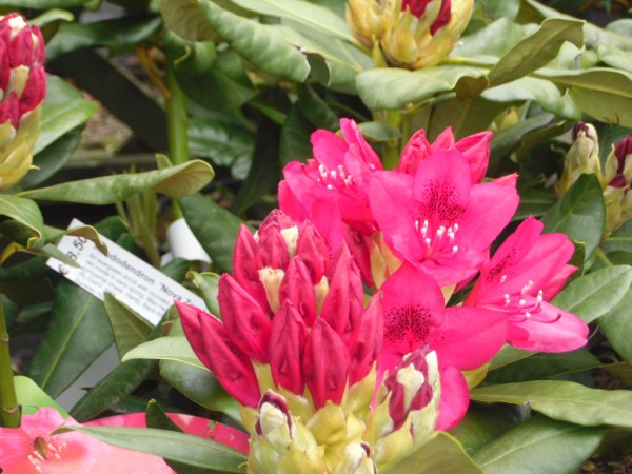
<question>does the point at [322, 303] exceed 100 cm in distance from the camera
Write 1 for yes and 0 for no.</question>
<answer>0</answer>
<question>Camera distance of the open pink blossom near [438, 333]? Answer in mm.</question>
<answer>roughly 496 mm</answer>
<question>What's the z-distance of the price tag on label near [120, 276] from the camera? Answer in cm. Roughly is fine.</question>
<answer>roughly 69 cm</answer>
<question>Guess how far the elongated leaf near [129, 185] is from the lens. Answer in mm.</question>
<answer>roughly 638 mm</answer>
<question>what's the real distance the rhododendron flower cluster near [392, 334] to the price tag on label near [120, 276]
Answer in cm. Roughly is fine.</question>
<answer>roughly 23 cm</answer>
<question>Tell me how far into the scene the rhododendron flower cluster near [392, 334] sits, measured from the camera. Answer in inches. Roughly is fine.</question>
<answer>roughly 20 in</answer>
